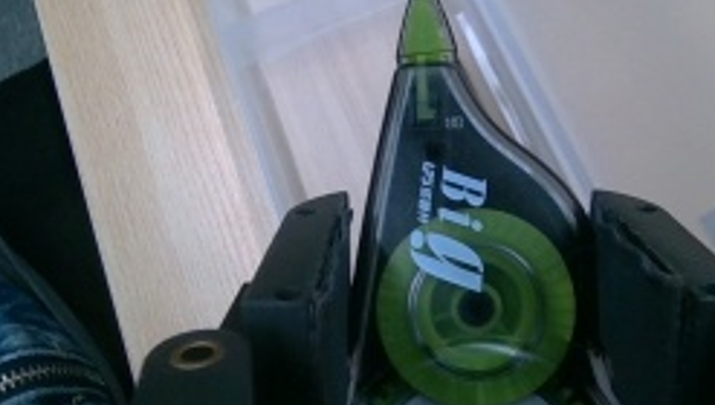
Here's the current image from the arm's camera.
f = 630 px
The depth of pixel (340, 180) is 18.1 centimetres.
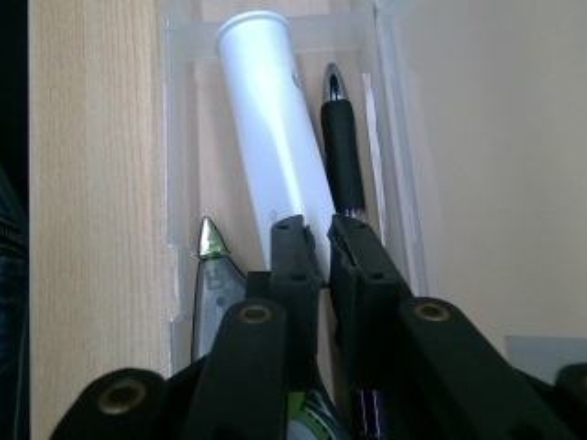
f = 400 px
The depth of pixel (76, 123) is 14.5 centimetres.
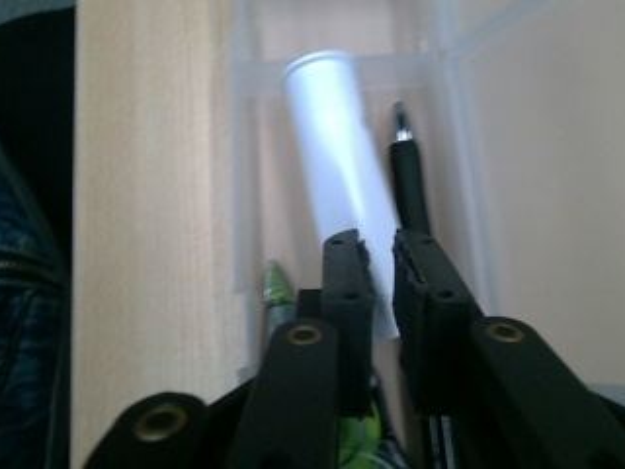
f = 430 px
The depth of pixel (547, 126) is 15.0 centimetres.
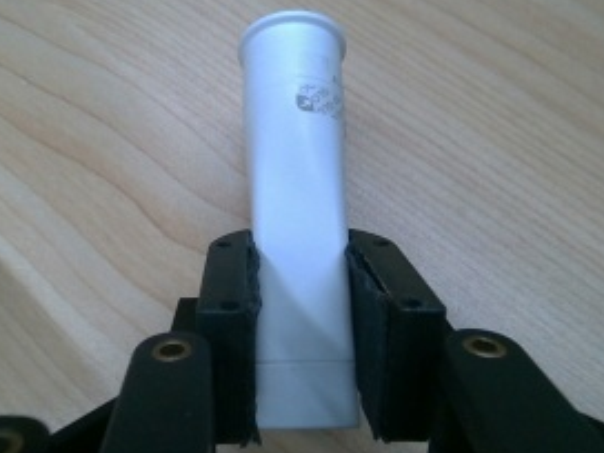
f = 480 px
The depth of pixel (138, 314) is 11.8 centimetres.
